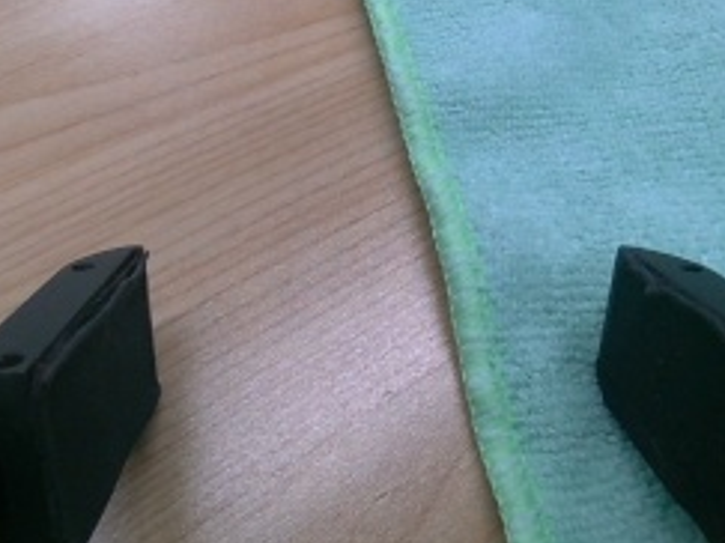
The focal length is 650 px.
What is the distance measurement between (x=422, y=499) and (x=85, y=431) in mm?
50

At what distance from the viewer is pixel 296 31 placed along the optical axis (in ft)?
0.46

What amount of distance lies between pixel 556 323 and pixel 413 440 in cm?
2.8

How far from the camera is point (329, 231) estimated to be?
0.384ft

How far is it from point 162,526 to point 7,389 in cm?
4.1

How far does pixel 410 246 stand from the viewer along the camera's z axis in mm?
117

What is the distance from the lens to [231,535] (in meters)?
0.09

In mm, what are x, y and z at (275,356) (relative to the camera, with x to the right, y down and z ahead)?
(-14, 14, 105)

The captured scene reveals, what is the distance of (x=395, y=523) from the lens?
0.09 m

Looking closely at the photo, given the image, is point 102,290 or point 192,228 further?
point 192,228

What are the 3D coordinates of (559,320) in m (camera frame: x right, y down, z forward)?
(0.029, 0.007, 0.098)

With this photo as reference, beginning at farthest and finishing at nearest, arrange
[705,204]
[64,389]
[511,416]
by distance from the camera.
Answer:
[705,204] → [511,416] → [64,389]

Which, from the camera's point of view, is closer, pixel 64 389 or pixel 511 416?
pixel 64 389

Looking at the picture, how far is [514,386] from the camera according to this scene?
0.10m

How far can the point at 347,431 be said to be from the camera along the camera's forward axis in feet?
0.33

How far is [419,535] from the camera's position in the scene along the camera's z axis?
0.09 meters

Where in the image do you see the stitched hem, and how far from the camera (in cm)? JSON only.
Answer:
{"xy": [460, 284], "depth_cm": 11.2}

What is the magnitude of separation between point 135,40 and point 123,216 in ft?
0.15
